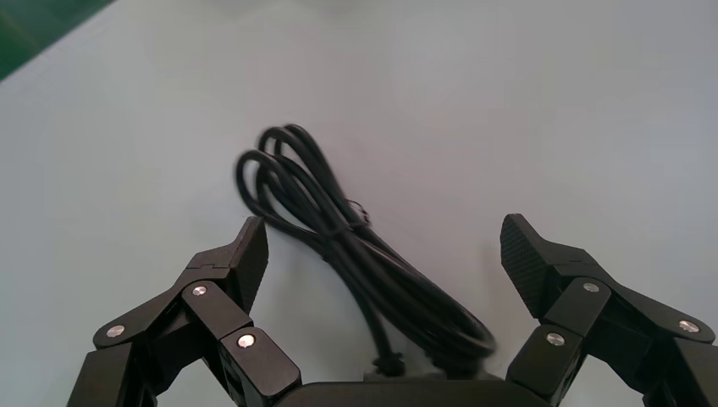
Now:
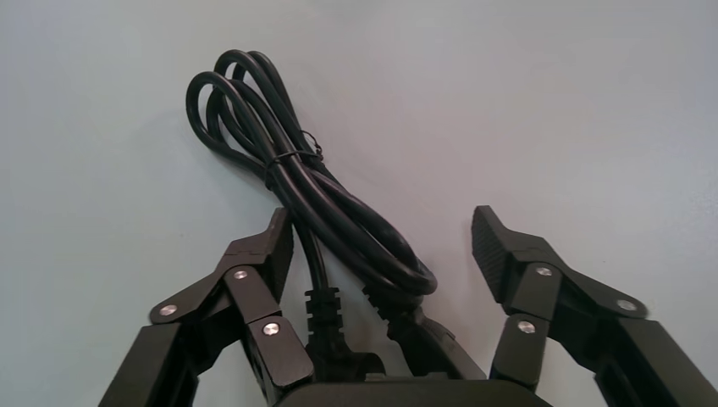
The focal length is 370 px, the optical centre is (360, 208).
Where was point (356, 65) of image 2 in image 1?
[386, 123]
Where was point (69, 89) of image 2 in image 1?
[120, 168]
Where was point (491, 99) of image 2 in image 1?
[522, 145]
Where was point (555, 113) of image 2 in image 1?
[587, 153]
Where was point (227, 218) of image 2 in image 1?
[282, 285]
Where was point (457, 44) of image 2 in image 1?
[482, 93]
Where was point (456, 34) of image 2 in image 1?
[480, 83]
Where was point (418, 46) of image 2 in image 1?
[444, 98]
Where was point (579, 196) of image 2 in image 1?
[621, 235]
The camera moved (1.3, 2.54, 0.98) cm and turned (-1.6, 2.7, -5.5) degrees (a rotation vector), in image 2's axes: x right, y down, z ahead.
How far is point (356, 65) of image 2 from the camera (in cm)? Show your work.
Match in image 1: (386, 123)
Lens distortion: small
Without the rotation = (386, 123) rotated by (1.6, -2.7, 5.5) degrees = (377, 114)
Shift in y = 114 - 65 = 49 px
Pixels from centre = 114 - 208 = -94 px
Depth = (focal length × move down - pixels from centre × move ahead) / shift = (370 × 2.54 - (-94) × 0.98) / 49 = (939.8 - (-92.12)) / 49 = 1031.92 / 49 = 21.1 cm
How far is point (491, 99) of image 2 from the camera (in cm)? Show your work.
Match in image 1: (522, 145)
Lens distortion: small
Without the rotation = (522, 145) rotated by (1.6, -2.7, 5.5) degrees = (508, 150)
Shift in y = 150 - 99 = 51 px
Pixels from centre = 150 - 208 = -58 px
Depth = (focal length × move down - pixels from centre × move ahead) / shift = (370 × 2.54 - (-58) × 0.98) / 51 = (939.8 - (-56.84)) / 51 = 996.64 / 51 = 19.5 cm
